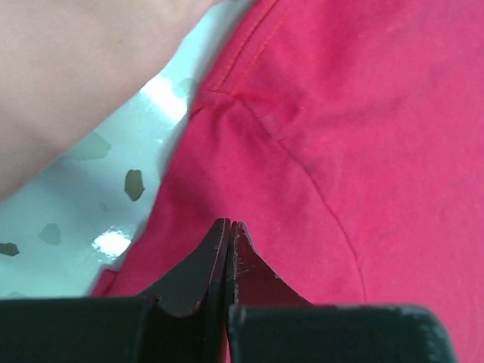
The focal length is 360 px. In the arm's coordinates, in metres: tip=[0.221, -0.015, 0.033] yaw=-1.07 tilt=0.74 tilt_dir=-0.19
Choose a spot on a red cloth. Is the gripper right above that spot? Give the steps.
Red cloth: pixel (363, 124)
Where the gripper would land: (206, 207)
Error right in the image ≈ 0.105 m
Error up in the image ≈ 0.031 m
Image right, in the arm's axes = (cos(yaw), sin(yaw)) = (cos(-1.07), sin(-1.07)) = (0.480, -0.877)
Image up, in the arm's axes = (-sin(yaw), cos(yaw)) = (0.877, 0.480)
Move = error right × image right + error up × image up = 0.105 × (0.480, -0.877) + 0.031 × (0.877, 0.480) = (0.078, -0.077) m
New position = tip + move = (0.221, -0.015) + (0.078, -0.077) = (0.299, -0.092) m
Distance to move = √(0.078² + (-0.077)²) = 0.110 m
Lined up (within 0.02 m)? 0.110 ≥ 0.02, so no
